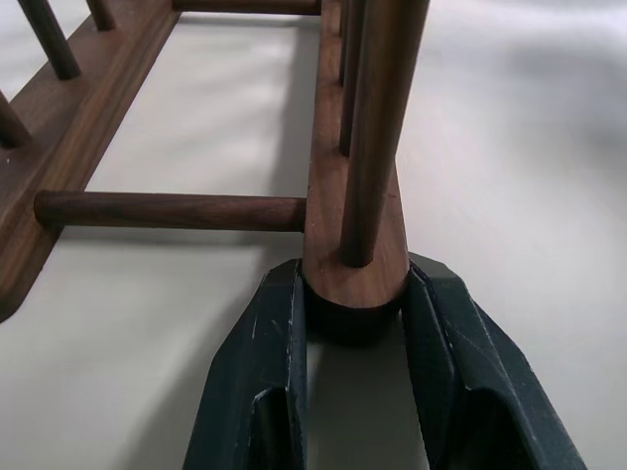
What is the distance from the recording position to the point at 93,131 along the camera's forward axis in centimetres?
13.4

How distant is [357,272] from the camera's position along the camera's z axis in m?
0.084

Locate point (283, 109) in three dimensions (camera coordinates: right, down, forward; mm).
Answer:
(-12, -51, 158)

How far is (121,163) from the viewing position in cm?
14.1

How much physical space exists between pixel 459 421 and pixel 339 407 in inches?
1.22

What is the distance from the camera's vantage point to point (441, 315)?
6.9 centimetres

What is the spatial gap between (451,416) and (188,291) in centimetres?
7.1

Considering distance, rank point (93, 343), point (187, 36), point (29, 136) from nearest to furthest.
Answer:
1. point (93, 343)
2. point (29, 136)
3. point (187, 36)

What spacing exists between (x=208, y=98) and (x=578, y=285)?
14.9 centimetres

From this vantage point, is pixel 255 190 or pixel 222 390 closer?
pixel 222 390

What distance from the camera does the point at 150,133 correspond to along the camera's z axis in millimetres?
151

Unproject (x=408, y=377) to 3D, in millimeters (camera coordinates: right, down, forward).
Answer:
(22, 34, 91)

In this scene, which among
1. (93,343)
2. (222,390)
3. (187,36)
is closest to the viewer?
(222,390)

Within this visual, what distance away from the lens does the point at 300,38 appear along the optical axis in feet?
0.649

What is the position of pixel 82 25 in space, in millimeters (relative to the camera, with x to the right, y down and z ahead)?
(-97, -88, 162)

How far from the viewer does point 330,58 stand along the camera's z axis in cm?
13.7

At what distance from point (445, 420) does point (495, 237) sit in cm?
6.8

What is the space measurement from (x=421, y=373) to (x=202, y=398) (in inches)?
1.57

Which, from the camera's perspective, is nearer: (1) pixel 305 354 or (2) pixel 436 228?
(1) pixel 305 354

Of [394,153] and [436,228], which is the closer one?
[394,153]

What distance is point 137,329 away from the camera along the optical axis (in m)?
0.097

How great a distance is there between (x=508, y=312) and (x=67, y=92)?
0.155m

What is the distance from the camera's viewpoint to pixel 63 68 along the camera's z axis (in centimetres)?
13.5
